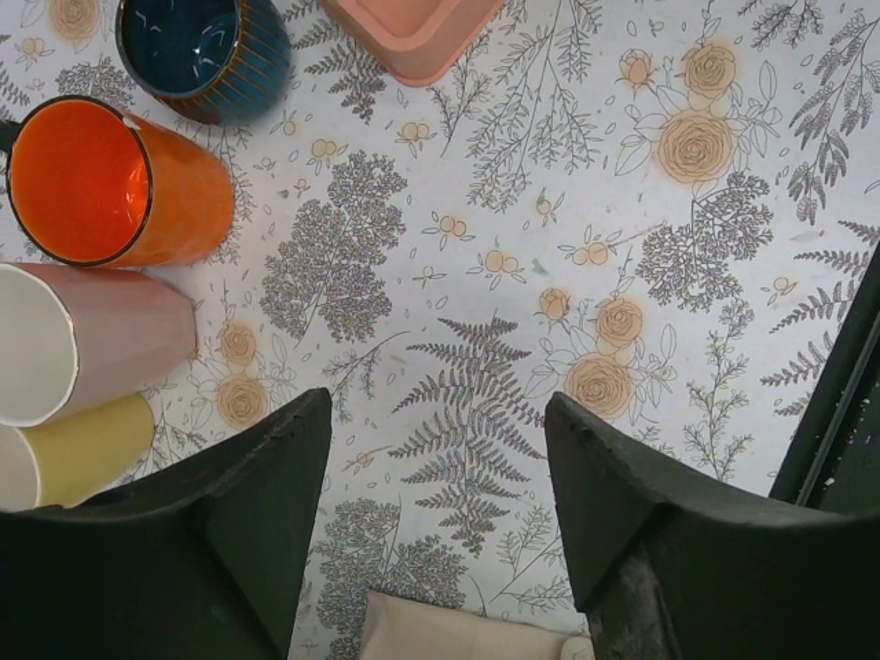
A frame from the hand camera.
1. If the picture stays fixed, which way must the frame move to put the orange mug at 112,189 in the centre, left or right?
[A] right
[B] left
B
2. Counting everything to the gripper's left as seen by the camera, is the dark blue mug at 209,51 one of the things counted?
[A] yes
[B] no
A
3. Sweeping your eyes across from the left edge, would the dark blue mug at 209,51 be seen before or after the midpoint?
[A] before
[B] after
A
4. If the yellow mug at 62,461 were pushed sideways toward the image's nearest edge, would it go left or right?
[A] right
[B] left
B
